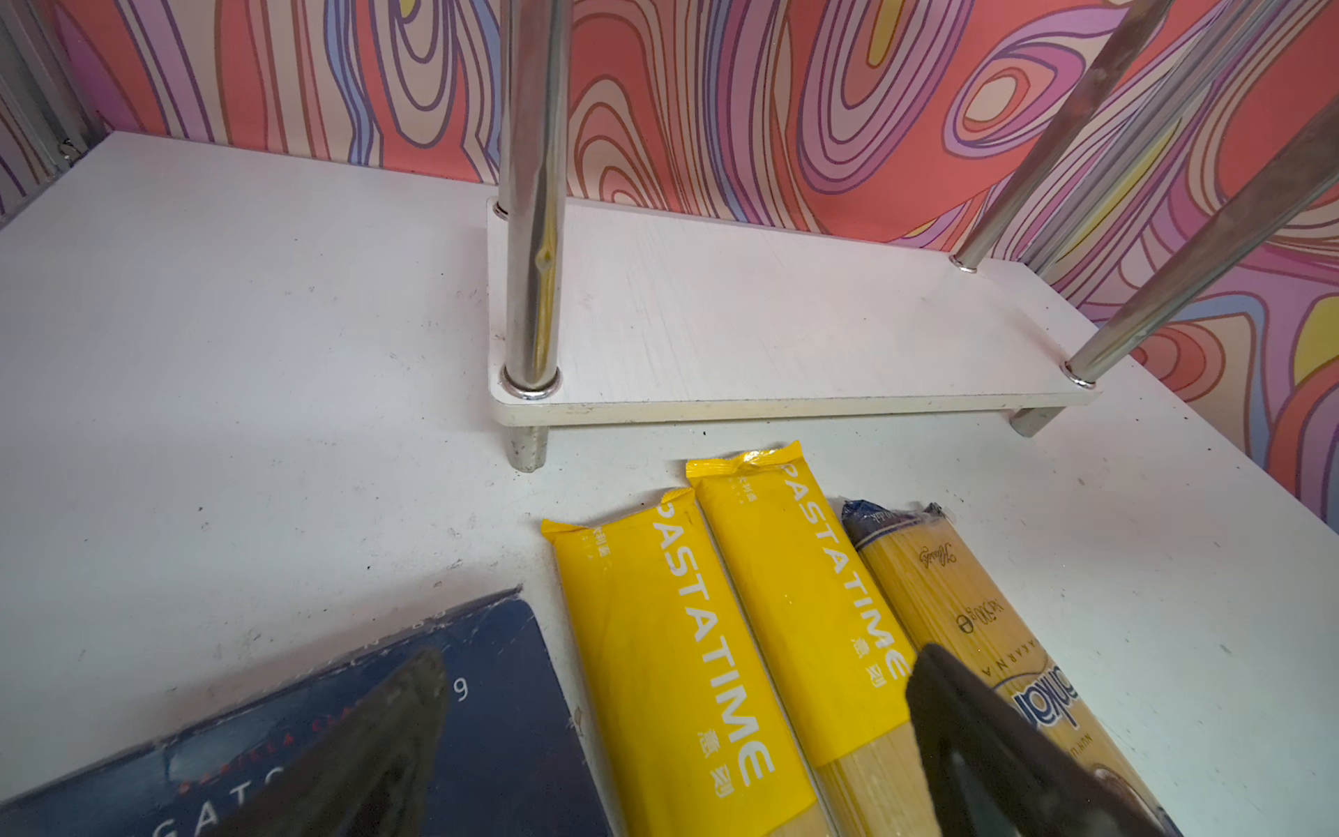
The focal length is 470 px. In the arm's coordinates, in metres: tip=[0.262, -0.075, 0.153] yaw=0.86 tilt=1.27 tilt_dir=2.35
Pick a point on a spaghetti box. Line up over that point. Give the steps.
Spaghetti box: at (509, 782)
Where the gripper would land: (601, 770)
Gap right in the image ≈ -0.026 m
Gap up in the image ≈ -0.003 m
Image right, in the arm's axes = (cos(yaw), sin(yaw)) = (cos(0.86), sin(0.86)) = (0.652, 0.758)
Image up, in the arm's axes = (-sin(yaw), cos(yaw)) = (-0.758, 0.652)
Move = gap right · image right + gap up · image up = -0.026 · (0.652, 0.758) + (-0.003) · (-0.758, 0.652) = (-0.015, -0.022) m
Goal = tip + move = (0.262, -0.075) + (-0.015, -0.022) = (0.247, -0.097) m
Length of the move = √((-0.015)² + (-0.022)²) = 0.027 m
Lined up before the move (within 0.02 m)? 0.027 ≥ 0.02, so no
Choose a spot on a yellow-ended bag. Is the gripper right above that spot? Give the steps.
Yellow-ended bag: at (704, 757)
Where the gripper would land: (601, 770)
Gap right in the image ≈ 0.047 m
Gap up in the image ≈ 0.013 m
Image right, in the arm's axes = (cos(yaw), sin(yaw)) = (cos(0.86), sin(0.86)) = (0.652, 0.758)
Image up, in the arm's axes = (-sin(yaw), cos(yaw)) = (-0.758, 0.652)
Move = gap right · image right + gap up · image up = 0.047 · (0.652, 0.758) + 0.013 · (-0.758, 0.652) = (0.021, 0.044) m
Goal = tip + move = (0.262, -0.075) + (0.021, 0.044) = (0.283, -0.031) m
Length of the move = √(0.021² + 0.044²) = 0.049 m
Lined up (within 0.02 m)? 0.049 ≥ 0.02, so no
